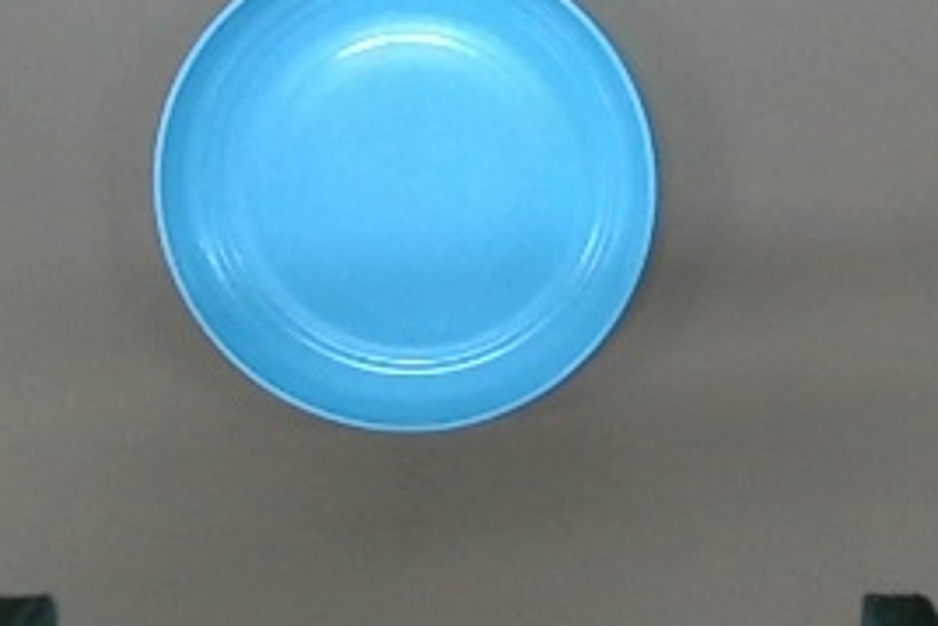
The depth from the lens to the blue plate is 0.553 m.
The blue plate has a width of 0.199 m.
